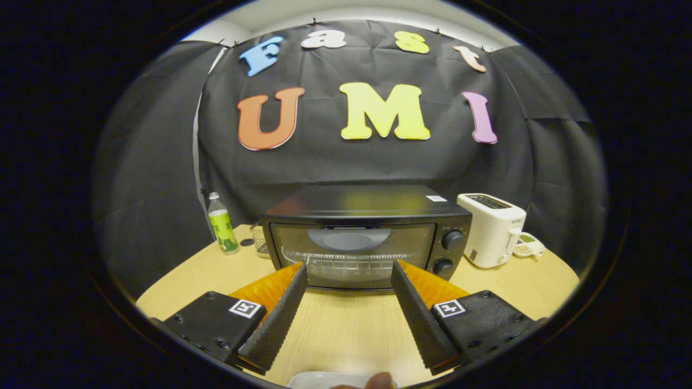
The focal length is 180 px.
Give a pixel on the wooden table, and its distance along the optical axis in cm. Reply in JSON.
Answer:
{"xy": [335, 329], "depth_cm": 21.3}

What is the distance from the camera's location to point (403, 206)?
0.892 feet

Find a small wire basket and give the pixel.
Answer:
(260, 239)

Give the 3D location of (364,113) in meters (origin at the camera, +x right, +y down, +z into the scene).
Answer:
(0.053, -0.389, 0.601)

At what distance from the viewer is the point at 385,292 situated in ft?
1.004

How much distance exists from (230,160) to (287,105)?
0.356m

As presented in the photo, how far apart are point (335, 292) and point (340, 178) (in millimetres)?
438

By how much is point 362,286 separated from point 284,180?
51.2 centimetres

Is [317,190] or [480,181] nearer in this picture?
[317,190]

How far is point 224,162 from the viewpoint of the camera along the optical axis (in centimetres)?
60.8

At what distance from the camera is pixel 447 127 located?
0.587 metres

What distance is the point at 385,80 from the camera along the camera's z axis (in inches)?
22.57

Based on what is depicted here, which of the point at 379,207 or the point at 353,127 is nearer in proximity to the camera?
the point at 379,207

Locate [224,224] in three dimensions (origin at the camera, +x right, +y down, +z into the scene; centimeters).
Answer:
(-34.8, 7.2, 39.5)

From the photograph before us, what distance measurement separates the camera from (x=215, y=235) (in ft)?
1.280

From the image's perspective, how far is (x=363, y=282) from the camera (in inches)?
11.28

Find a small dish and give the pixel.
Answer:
[527,247]

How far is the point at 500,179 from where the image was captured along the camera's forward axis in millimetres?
625

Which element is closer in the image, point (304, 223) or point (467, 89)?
point (304, 223)

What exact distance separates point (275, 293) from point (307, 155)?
1.969ft
